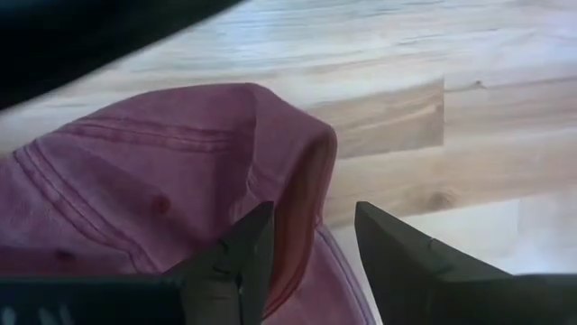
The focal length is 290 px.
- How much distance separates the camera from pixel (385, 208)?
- Approximately 19.1 centimetres.
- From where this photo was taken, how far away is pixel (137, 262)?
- Approximately 14.7 centimetres.
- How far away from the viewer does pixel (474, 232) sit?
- Approximately 20.7 centimetres.
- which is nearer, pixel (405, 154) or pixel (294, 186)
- Pixel (294, 186).
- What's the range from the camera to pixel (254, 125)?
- Approximately 13.8 centimetres.
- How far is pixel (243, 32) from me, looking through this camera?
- Approximately 15.7 centimetres.
